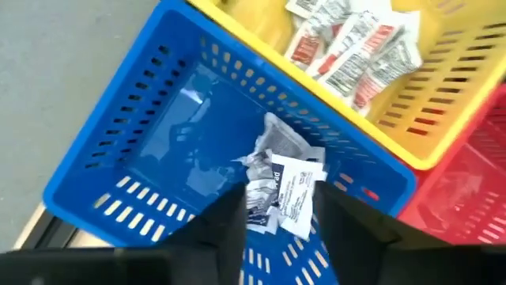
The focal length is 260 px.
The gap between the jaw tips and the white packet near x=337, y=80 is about 85 mm.
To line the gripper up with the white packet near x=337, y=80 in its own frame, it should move 40 mm right and 39 mm up.
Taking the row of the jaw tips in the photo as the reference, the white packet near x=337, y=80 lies above it.
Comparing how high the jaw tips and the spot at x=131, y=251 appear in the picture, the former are higher.
